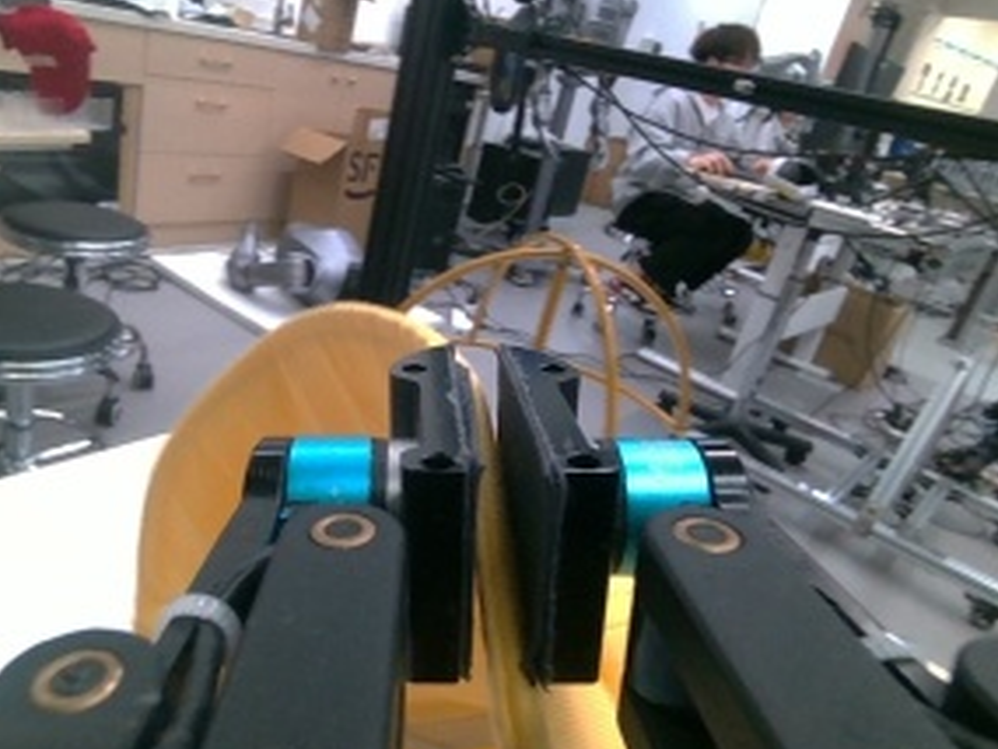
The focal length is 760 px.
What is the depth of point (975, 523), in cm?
245.4
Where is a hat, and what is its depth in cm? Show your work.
Pixel: (43, 33)
Endpoints: (30, 66), (86, 29)
Span in pixels = √((86 - 30)² + (66 - 29)²) = 67 px
Physical span ≈ 13.5 cm
Depth = focal length · physical span / span in pixels = 760 · 13.5 / 67 = 153.1 cm
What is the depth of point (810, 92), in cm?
109.9
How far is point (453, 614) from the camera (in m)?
0.081
